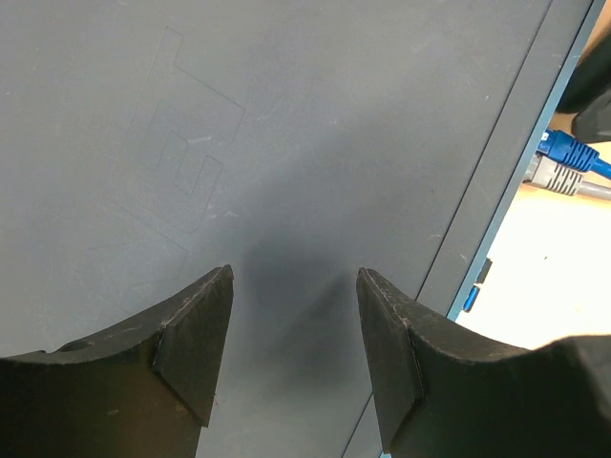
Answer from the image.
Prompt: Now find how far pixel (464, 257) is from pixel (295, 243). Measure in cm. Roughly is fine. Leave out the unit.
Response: 8

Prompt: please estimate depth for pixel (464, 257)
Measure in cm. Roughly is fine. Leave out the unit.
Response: 16

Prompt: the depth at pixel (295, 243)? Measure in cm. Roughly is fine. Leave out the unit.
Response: 17

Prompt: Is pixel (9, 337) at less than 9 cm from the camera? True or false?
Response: false

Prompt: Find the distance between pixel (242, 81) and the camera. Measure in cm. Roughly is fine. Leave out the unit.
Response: 17

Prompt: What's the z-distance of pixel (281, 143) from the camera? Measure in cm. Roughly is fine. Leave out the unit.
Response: 17

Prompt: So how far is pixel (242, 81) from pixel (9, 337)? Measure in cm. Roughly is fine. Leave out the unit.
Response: 17

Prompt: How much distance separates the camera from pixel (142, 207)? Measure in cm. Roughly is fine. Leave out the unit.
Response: 17

